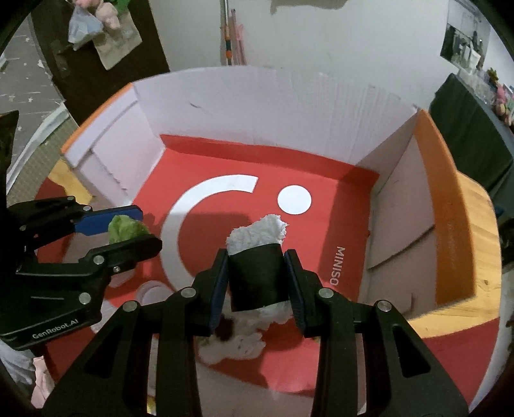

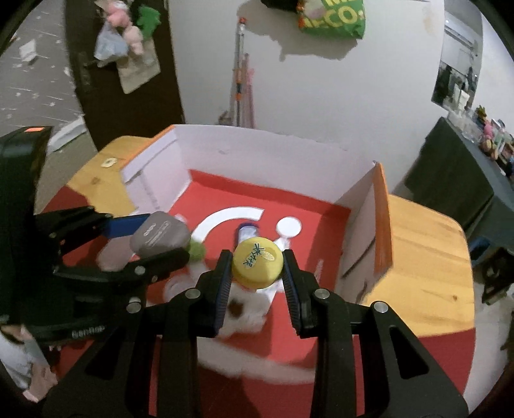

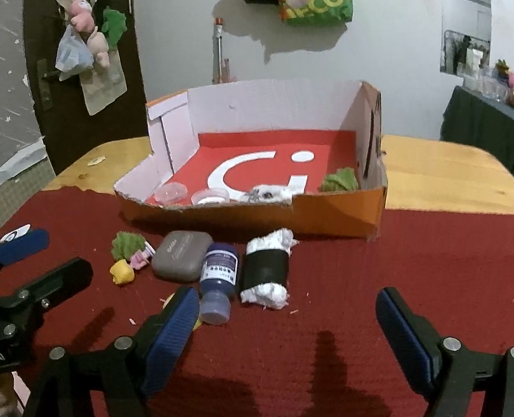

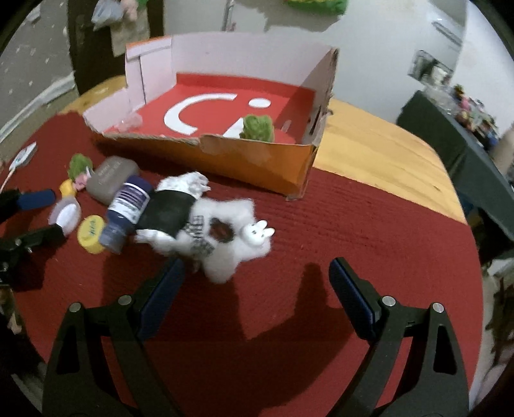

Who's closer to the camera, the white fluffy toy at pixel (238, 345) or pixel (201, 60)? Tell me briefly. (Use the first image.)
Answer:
The closer one is the white fluffy toy at pixel (238, 345).
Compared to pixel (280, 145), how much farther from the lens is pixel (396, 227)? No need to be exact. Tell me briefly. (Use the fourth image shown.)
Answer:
About 3 centimeters further away.
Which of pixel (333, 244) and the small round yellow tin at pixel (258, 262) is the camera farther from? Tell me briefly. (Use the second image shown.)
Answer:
I think pixel (333, 244).
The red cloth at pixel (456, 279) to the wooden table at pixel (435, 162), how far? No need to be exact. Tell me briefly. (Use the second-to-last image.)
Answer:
I'd say 24 centimeters.
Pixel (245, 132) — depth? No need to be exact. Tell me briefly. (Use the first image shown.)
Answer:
It's 18 centimeters away.
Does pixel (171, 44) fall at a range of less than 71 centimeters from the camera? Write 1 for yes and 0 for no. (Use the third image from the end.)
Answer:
0
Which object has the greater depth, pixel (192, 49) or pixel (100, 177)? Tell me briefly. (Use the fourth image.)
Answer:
Pixel (192, 49), I'd say.
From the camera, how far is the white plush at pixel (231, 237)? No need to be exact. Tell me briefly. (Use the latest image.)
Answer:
Around 12 centimeters.
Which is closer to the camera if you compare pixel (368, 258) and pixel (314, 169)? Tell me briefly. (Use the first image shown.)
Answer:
The nearer one is pixel (368, 258).
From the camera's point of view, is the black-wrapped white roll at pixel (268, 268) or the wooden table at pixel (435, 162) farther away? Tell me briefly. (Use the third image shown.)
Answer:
It would be the wooden table.
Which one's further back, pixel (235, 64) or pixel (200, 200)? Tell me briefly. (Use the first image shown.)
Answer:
Pixel (235, 64) is more distant.
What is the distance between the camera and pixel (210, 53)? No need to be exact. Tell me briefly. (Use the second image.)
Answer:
Approximately 94 centimeters.
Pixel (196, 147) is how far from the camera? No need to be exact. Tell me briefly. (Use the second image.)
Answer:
I'd say 26 centimeters.
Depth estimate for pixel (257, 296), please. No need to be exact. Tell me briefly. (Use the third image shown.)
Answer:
It's roughly 16 centimeters from the lens.
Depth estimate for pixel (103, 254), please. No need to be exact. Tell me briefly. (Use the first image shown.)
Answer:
I'd estimate 9 centimeters.
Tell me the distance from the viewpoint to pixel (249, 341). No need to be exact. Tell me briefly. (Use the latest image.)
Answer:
I'd say 9 centimeters.
